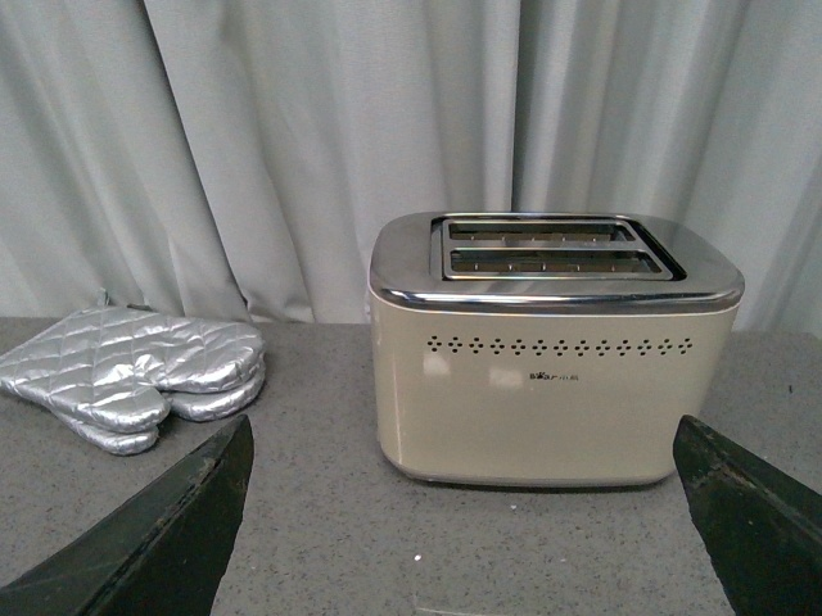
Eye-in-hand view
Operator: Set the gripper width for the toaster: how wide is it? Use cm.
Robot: 23.6
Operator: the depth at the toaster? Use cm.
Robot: 32.8
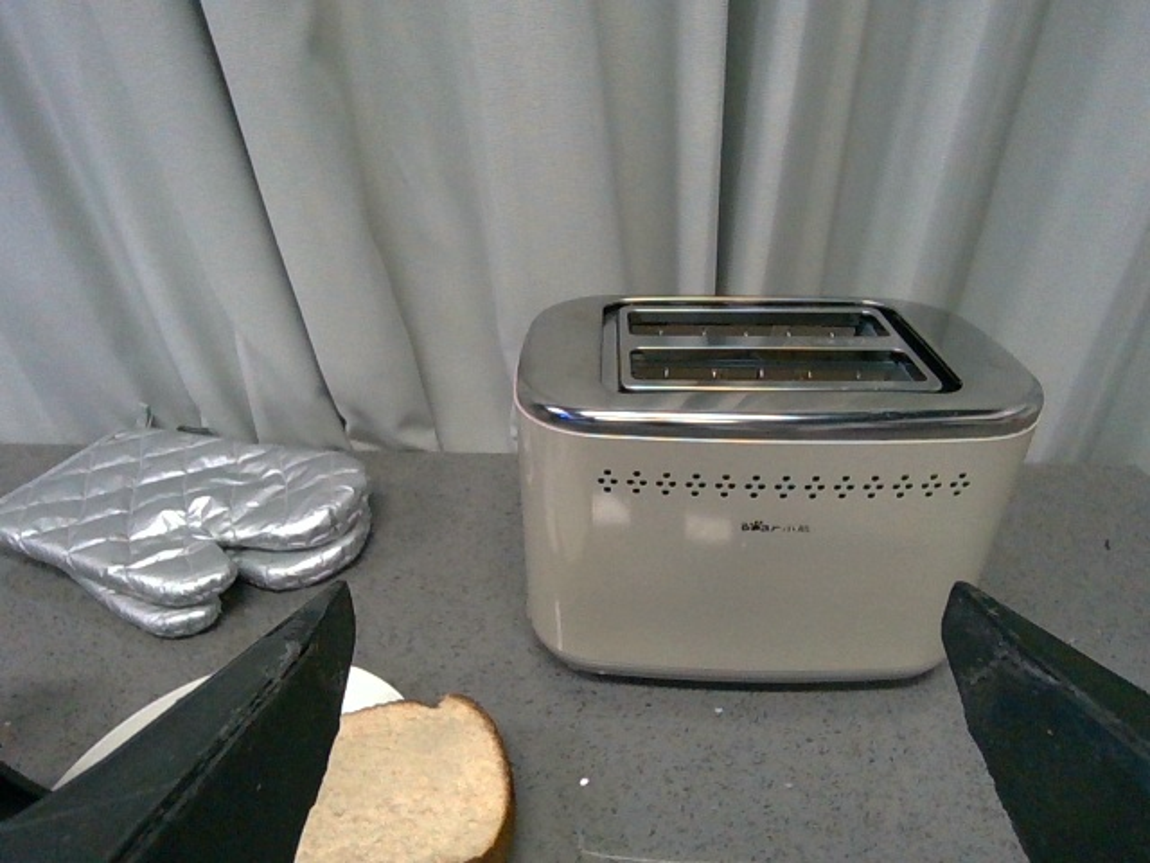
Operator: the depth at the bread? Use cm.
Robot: 33.0
